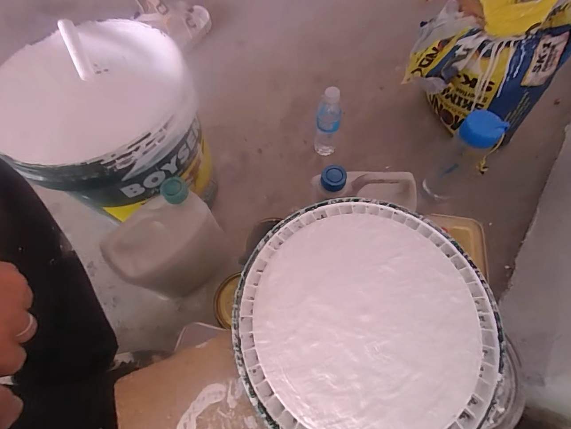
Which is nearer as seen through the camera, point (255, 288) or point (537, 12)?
point (255, 288)

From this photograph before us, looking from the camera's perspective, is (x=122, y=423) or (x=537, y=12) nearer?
(x=122, y=423)

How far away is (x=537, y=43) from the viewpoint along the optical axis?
630mm

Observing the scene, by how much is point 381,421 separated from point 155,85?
652 millimetres

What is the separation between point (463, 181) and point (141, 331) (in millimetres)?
819

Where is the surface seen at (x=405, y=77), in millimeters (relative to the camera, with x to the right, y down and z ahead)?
(336, -382, 868)

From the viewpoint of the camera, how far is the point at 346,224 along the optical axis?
1.373 ft

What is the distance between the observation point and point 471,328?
0.36 meters

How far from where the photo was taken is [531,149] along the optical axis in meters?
0.81

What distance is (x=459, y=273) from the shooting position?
38.7cm

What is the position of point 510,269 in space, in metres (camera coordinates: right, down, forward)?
(0.483, 0.118, 0.664)

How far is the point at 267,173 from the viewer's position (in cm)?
79.8

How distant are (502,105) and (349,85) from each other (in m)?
0.41

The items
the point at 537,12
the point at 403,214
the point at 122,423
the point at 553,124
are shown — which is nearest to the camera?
the point at 122,423

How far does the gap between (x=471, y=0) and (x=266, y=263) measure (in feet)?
2.12

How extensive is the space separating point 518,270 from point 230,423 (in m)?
0.64

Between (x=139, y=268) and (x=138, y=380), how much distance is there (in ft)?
0.61

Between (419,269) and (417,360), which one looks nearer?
(417,360)

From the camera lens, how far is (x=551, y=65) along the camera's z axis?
0.63 meters

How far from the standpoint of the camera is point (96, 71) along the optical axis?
0.62m

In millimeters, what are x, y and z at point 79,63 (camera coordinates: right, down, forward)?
(-341, -250, 513)

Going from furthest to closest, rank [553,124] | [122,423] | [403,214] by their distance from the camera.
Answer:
[553,124] → [403,214] → [122,423]

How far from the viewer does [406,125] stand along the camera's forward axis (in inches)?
35.47
